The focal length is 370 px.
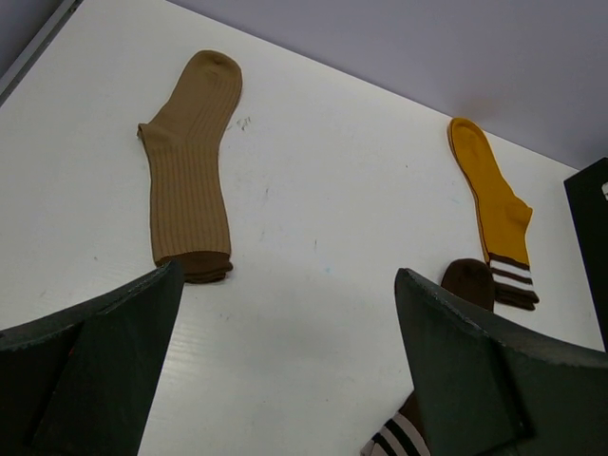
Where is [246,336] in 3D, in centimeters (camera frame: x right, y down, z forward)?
(-5.7, 10.8, 37.7)

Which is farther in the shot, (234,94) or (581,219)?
(581,219)

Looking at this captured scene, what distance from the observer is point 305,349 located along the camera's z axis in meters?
0.391

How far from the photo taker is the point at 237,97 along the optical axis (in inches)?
19.51

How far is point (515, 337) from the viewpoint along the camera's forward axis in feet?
0.260

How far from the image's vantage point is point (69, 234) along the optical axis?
363mm

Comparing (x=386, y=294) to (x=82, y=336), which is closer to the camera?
(x=82, y=336)

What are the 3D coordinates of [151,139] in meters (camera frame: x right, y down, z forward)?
(-0.172, -0.104, 0.422)

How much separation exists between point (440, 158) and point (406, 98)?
0.397 ft

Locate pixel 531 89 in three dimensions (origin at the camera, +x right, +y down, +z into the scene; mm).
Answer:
(353, -217, 567)

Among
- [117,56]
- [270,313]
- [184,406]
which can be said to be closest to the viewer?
[184,406]

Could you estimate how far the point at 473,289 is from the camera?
48.4 cm

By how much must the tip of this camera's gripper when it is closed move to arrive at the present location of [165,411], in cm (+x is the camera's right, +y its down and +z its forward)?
(-11.5, 14.3, 17.8)

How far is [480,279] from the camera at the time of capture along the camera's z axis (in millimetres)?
489

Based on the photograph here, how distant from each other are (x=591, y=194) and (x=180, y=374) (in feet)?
2.224

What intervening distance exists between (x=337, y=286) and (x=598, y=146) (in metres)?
0.564

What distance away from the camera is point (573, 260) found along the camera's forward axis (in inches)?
23.06

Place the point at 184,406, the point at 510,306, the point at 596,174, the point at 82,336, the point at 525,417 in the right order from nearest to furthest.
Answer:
the point at 525,417 → the point at 82,336 → the point at 184,406 → the point at 510,306 → the point at 596,174

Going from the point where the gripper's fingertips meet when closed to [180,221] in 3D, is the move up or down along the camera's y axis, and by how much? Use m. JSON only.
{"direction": "up", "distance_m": 0.027}

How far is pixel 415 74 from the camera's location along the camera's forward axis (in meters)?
0.578

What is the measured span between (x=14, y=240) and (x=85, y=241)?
0.195 feet

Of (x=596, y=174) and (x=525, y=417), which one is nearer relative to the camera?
(x=525, y=417)

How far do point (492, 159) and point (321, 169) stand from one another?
1.030 ft

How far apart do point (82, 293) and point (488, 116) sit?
2.111 ft

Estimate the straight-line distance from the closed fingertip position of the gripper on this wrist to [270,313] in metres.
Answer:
0.257

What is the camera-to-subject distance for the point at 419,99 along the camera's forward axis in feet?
2.029

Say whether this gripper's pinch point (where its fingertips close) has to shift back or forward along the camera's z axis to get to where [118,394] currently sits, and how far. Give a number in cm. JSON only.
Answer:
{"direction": "back", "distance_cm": 5.0}
